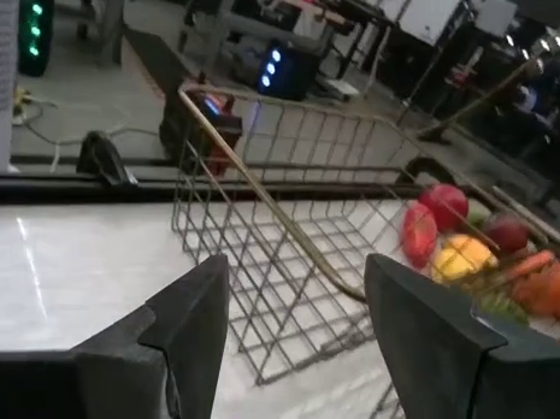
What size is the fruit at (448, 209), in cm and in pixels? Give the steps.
Real size ≈ 6.9 cm
Edges: (432, 185), (460, 225)
Size in pixels = √((460 − 432)² + (225 − 185)²) = 49 px
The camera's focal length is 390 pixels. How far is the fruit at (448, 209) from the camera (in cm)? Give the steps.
Distance from the camera = focal length × real size ÷ size in pixels = 390 × 6.9 ÷ 49 = 54.9 cm
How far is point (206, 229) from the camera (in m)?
0.380
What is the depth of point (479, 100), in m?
4.366
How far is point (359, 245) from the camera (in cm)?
46.8
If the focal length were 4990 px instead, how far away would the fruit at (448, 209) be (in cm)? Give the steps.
Distance from the camera = focal length × real size ÷ size in pixels = 4990 × 6.9 ÷ 49 = 702.7 cm
